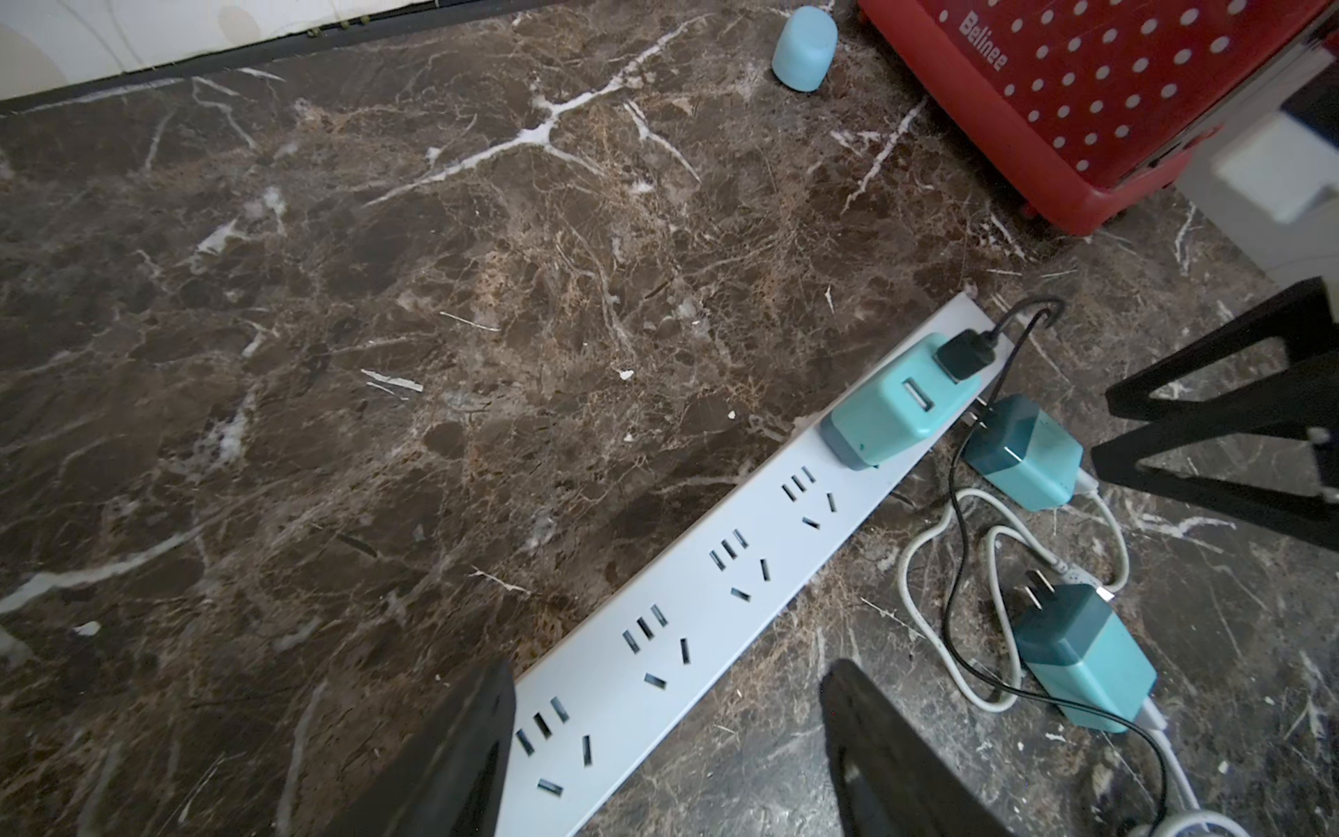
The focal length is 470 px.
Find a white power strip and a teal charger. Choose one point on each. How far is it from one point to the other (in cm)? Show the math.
White power strip: pixel (625, 675), depth ≈ 15.8 cm
Teal charger: pixel (909, 399), depth ≈ 16.7 cm
Difference in the image plane ≈ 13.3 cm
Depth difference = 16.7 - 15.8 = 0.9 cm
Total distance = sqrt(difference in the image plane^2 + depth difference^2) = sqrt(13.3^2 + 0.9^2) = 13.3 cm
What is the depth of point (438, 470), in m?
0.20
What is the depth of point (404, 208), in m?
0.24
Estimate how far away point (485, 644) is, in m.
0.18
